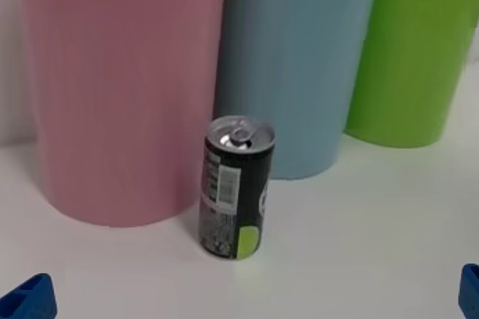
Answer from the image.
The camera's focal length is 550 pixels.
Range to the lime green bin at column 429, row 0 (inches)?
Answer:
Roughly 21.5in.
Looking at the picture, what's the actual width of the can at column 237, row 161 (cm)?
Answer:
It measures about 4.8cm.
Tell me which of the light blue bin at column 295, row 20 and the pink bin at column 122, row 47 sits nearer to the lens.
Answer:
I'd say the pink bin.
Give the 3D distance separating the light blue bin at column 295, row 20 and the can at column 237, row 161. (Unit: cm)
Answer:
That's roughly 14.5cm.
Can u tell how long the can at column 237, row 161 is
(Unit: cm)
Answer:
I make the can at column 237, row 161 about 11.2cm.
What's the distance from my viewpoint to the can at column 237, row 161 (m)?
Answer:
0.390m or so.
